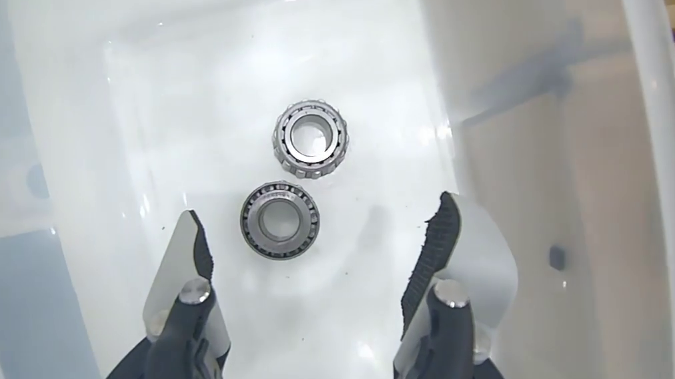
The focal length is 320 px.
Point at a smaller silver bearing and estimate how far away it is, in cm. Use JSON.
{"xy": [309, 136], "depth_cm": 15.6}
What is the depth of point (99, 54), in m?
0.161
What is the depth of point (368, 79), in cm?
16.4
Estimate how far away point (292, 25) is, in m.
0.162
